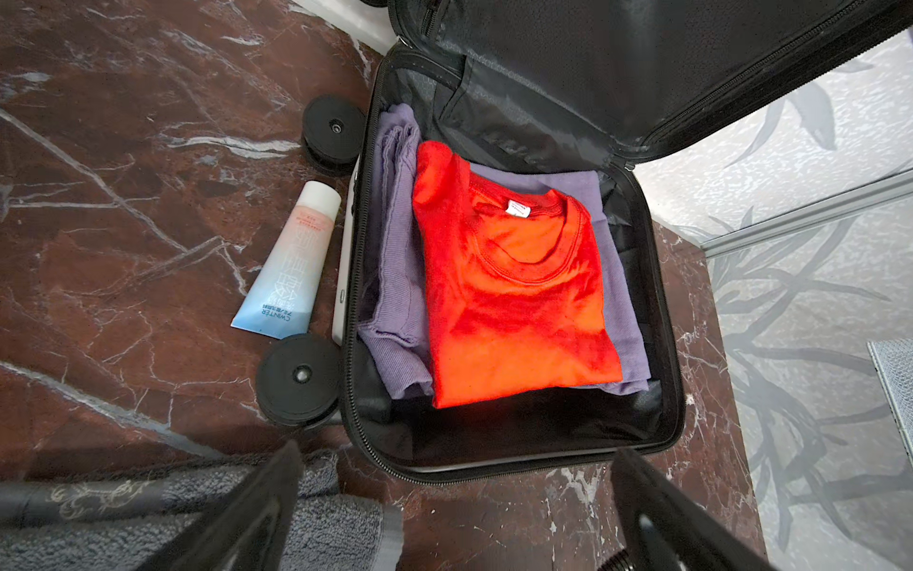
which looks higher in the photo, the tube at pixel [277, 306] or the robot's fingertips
The tube at pixel [277, 306]

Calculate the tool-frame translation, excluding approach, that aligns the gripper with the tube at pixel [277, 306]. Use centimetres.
14.2 cm left and 4.5 cm down

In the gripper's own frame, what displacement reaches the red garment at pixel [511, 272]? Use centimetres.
6.0 cm right, 4.7 cm down and 23.1 cm forward

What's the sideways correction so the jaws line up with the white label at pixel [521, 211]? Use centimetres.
7.4 cm right

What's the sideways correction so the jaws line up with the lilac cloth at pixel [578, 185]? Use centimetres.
16.6 cm right

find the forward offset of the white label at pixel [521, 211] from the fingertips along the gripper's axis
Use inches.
10.8 in

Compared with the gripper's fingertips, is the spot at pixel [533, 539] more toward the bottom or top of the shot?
Bottom

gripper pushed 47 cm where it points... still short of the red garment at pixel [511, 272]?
No

